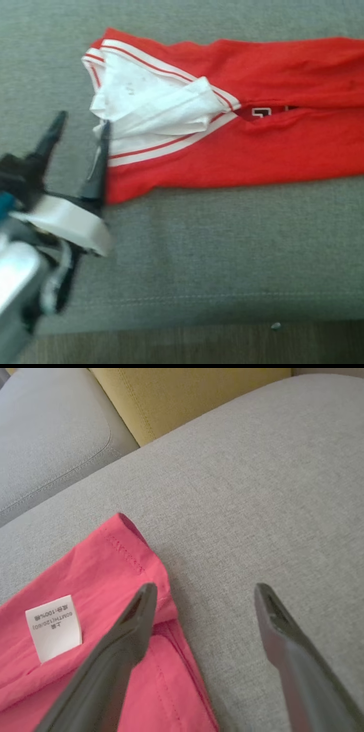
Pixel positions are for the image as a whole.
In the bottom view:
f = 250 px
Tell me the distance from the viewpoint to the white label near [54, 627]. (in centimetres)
About 14.9 centimetres.
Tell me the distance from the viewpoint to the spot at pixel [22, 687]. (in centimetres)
About 14.0 centimetres.
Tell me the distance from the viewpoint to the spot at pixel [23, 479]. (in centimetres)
About 50.4 centimetres.
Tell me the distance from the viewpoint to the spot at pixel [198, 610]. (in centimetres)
About 15.1 centimetres.
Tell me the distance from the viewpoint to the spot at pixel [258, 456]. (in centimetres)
About 22.4 centimetres.
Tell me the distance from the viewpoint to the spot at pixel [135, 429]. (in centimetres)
About 49.2 centimetres.
